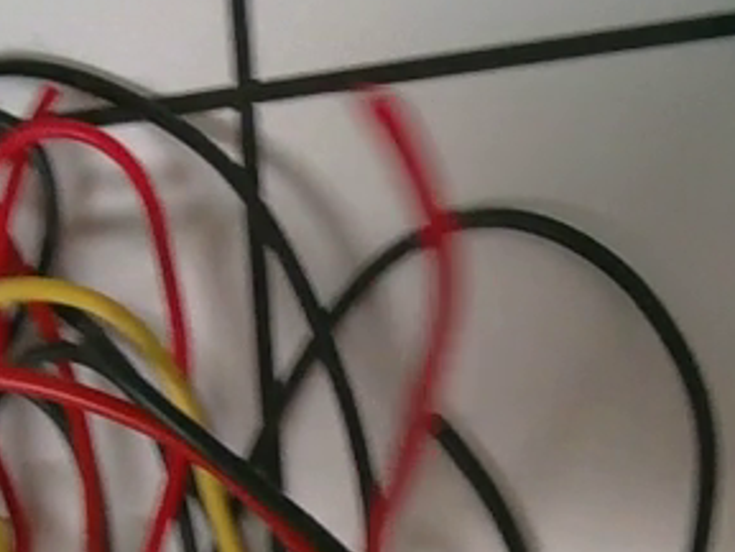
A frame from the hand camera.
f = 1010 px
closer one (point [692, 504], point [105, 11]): Point [692, 504].
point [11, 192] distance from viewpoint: 175 mm.
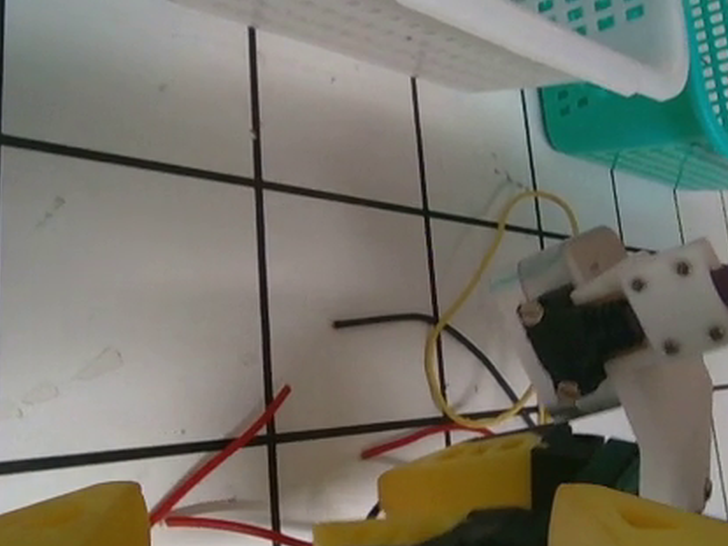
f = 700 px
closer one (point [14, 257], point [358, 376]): Point [14, 257].
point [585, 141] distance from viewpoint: 415 mm.
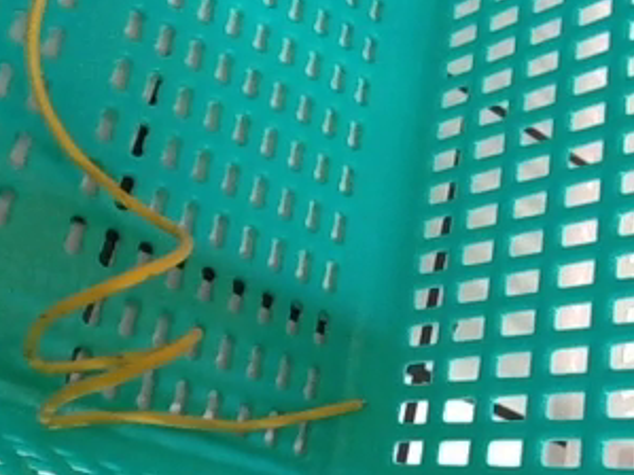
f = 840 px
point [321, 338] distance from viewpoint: 226 mm.
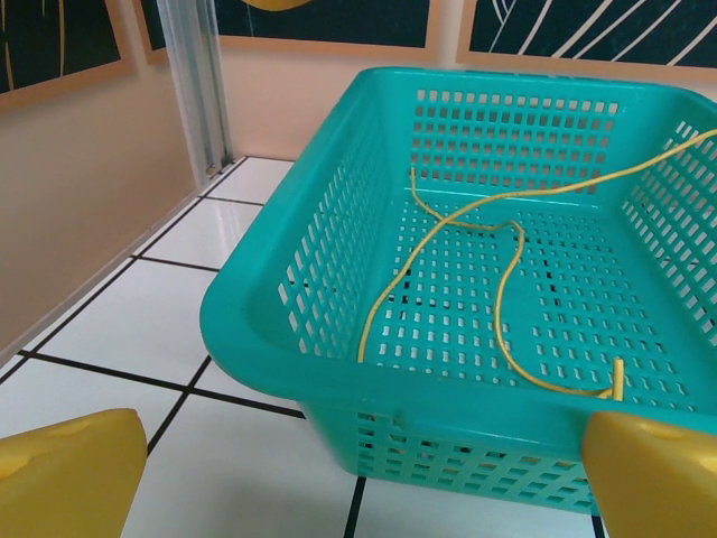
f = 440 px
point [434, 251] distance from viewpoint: 334 mm.
